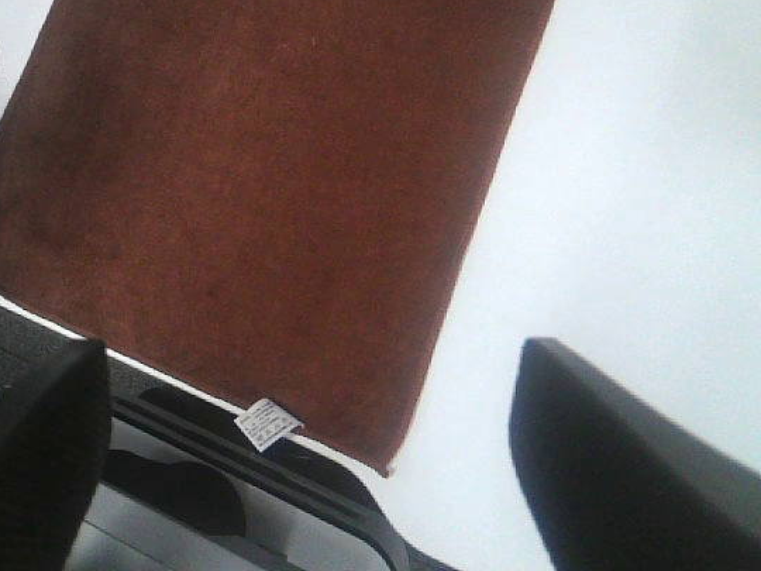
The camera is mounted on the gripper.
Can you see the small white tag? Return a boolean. true
